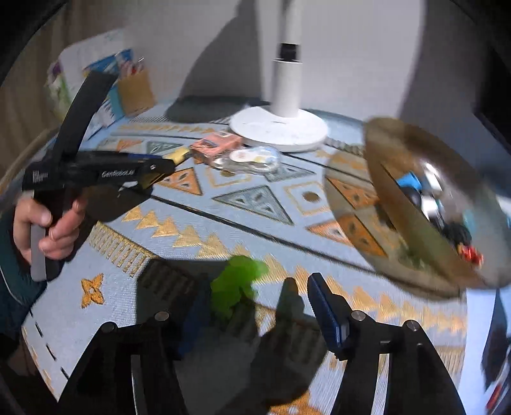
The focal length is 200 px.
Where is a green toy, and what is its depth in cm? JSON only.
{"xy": [242, 270], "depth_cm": 14.2}
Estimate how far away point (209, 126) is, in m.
0.30
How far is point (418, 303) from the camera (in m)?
0.12
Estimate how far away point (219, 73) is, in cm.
33.3
